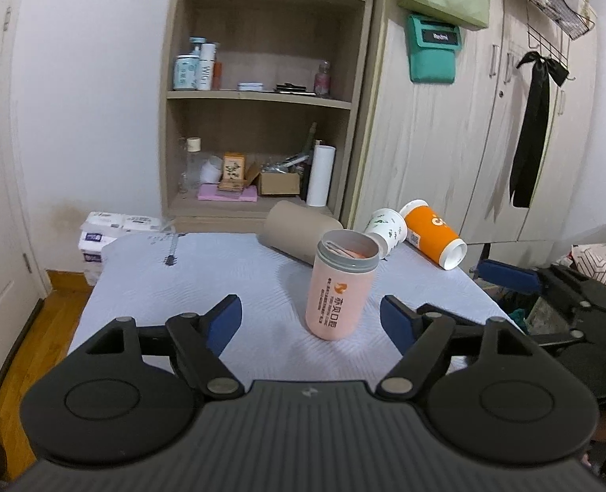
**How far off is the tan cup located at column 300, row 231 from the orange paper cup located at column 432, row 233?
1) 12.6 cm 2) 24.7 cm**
2)

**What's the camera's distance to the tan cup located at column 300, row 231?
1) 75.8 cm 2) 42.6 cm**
2)

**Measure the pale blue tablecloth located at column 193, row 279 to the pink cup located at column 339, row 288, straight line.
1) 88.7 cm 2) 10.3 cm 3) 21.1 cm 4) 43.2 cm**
3)

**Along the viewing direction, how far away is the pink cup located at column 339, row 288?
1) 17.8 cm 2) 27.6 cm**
2)

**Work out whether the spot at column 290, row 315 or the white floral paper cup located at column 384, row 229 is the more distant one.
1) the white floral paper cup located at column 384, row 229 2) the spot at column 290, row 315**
1)

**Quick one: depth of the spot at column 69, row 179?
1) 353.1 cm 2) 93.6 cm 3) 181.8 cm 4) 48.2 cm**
2)

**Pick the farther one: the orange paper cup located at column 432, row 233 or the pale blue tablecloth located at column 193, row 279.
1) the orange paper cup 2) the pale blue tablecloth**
1)

